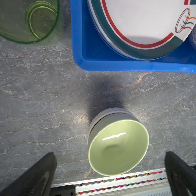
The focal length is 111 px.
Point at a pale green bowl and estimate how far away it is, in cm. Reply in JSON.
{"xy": [117, 147], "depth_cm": 25.0}
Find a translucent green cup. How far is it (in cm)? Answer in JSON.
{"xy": [20, 20], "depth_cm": 19.3}
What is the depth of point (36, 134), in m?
0.253
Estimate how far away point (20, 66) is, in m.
0.212
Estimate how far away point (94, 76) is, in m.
0.243
